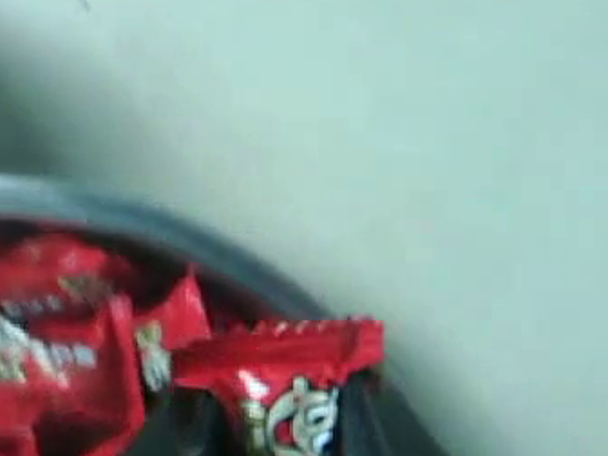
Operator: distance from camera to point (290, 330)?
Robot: It's roughly 0.112 m from the lens.
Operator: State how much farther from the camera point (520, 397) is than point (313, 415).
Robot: About 0.127 m.
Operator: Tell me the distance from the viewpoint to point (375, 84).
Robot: About 0.234 m from the camera.
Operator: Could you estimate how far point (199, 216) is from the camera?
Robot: The camera is 0.234 m from point (199, 216).
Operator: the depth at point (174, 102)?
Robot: I'd estimate 0.234 m.
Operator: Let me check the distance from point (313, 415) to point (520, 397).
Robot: Around 0.140 m, point to point.
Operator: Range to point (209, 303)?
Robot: Looks like 0.208 m.
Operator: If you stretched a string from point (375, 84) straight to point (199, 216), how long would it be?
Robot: Around 0.058 m.
